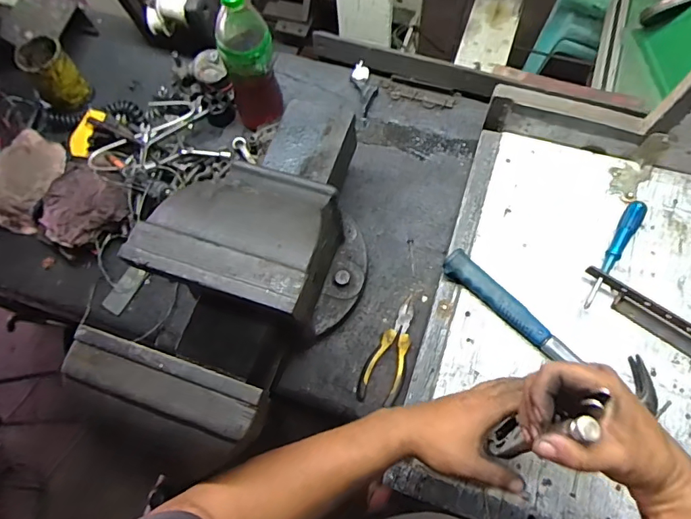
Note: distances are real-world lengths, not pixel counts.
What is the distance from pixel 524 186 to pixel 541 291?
176mm

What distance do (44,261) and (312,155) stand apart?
46.4cm

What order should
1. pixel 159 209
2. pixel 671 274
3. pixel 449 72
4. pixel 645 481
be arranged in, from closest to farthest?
1. pixel 645 481
2. pixel 159 209
3. pixel 671 274
4. pixel 449 72

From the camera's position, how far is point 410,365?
69.6 cm

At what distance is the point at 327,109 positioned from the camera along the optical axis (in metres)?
0.71

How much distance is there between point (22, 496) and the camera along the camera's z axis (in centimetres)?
133.3

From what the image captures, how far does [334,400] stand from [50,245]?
1.715ft

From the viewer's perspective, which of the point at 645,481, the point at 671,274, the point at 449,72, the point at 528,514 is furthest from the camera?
the point at 449,72

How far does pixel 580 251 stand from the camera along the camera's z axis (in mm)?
717

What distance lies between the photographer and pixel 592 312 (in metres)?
0.68

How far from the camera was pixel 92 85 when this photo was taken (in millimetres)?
878

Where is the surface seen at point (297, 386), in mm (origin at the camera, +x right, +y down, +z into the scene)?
(-71, 187, 698)

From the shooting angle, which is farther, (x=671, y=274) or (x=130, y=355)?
(x=671, y=274)

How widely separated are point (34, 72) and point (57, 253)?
31.4 cm

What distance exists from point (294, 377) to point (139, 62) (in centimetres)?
68.5

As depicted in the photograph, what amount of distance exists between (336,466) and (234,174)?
14.65 inches

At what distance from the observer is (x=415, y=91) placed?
2.837 ft

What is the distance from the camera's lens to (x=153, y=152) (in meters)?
0.81

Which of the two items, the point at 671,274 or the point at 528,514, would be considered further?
the point at 671,274

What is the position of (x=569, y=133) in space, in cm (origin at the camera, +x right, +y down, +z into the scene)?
(35.3, -19.9, 75.1)

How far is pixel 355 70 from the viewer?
87.1cm

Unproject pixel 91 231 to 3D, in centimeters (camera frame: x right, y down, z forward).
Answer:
(-39.2, -4.3, 73.5)

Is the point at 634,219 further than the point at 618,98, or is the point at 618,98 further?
the point at 618,98
